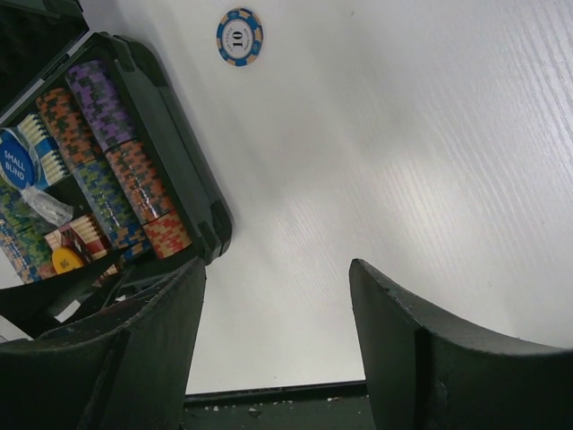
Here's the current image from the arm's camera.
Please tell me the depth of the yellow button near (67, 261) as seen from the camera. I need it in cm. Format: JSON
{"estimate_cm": 36.2}
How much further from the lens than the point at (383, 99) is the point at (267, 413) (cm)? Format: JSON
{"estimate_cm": 17.9}
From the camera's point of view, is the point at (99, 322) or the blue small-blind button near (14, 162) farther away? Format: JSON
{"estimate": "blue small-blind button near (14, 162)"}
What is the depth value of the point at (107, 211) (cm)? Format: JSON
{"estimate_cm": 31.8}
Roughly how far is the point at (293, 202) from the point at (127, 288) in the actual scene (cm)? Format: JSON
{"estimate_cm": 19.0}
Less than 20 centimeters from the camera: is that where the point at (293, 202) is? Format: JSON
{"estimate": false}
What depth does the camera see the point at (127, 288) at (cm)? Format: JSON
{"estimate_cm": 35.1}
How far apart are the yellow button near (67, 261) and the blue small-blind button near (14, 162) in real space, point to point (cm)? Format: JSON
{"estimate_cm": 10.8}
